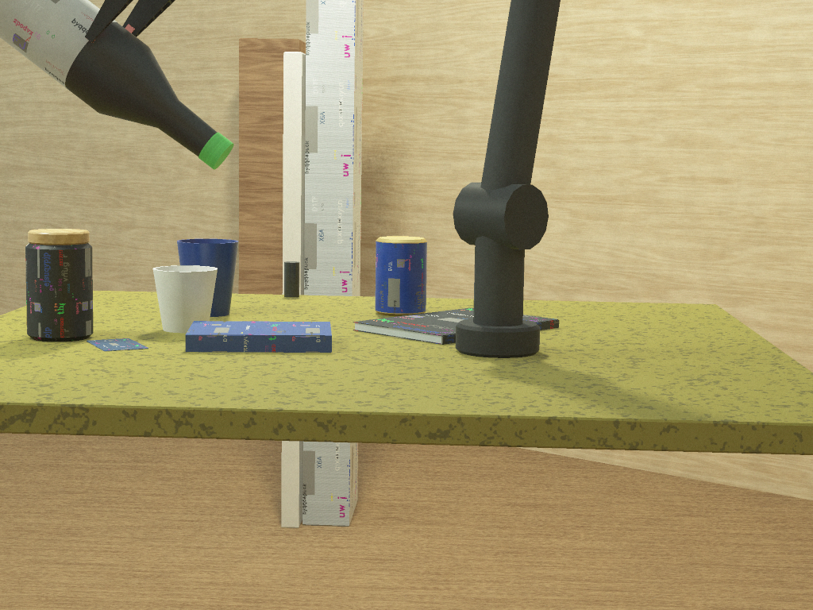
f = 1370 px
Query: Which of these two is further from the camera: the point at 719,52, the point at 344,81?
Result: the point at 719,52
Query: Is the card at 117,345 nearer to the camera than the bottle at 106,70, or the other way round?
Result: the bottle
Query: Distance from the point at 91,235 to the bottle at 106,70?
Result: ~4.70 m
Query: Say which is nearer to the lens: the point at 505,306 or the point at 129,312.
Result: the point at 505,306
